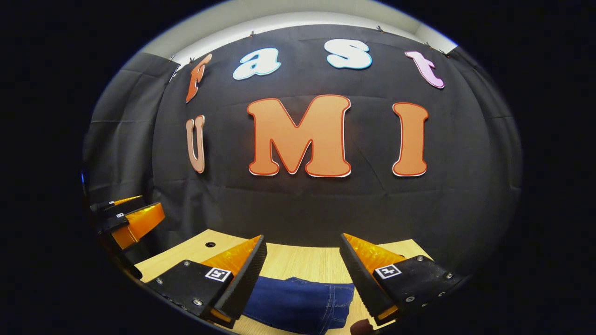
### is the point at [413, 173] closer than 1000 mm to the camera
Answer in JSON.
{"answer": true}

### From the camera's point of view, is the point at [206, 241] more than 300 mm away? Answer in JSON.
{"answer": true}

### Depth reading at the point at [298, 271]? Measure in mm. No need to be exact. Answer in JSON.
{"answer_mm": 441}

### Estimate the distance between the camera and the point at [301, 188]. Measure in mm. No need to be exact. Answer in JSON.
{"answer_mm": 533}

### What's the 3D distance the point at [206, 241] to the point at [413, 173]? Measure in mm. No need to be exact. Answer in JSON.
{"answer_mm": 1021}

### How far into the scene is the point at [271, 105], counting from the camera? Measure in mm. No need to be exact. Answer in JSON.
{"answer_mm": 485}

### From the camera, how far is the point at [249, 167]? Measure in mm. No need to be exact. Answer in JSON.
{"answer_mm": 541}

